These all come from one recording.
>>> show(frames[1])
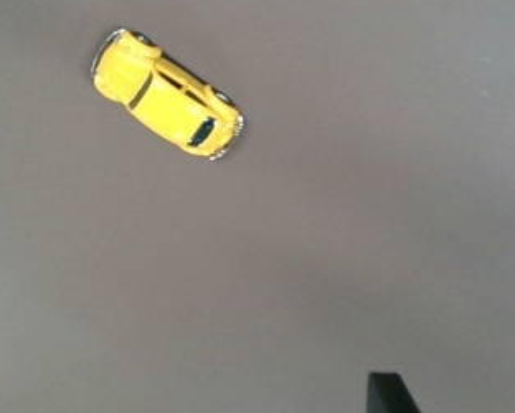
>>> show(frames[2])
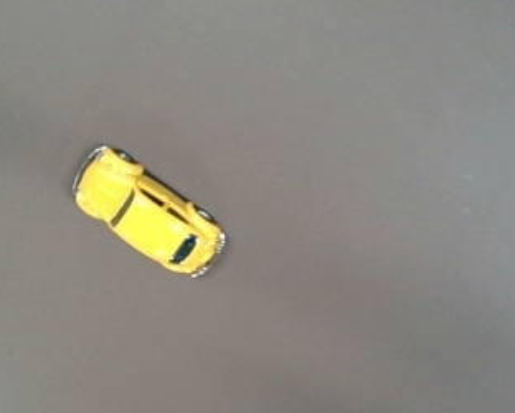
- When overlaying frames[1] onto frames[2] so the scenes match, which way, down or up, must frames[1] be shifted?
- down
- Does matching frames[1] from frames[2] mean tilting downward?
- yes
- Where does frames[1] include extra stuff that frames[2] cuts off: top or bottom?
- bottom
